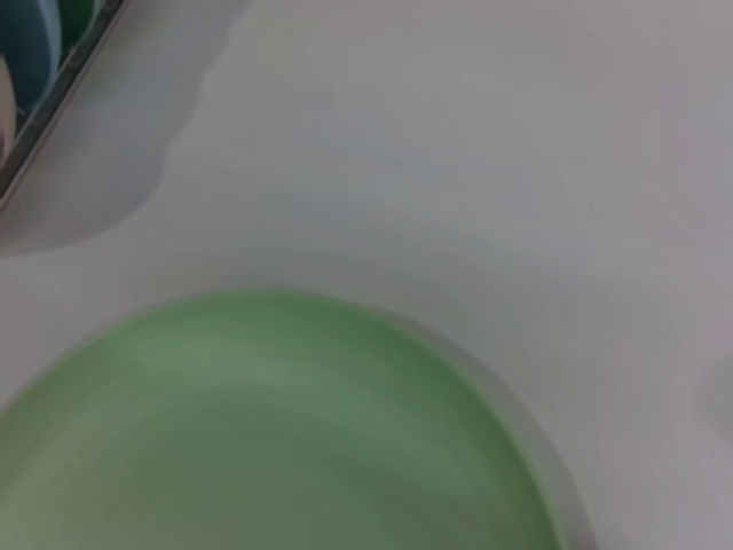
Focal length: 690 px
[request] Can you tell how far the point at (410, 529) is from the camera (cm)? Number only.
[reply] 29.4
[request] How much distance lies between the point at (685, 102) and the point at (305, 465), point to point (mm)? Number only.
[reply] 269
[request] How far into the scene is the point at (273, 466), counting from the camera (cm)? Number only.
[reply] 31.7
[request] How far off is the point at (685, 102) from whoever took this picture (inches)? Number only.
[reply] 14.5
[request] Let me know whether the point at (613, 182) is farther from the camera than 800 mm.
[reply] nope
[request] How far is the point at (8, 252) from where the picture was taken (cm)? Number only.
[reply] 39.2
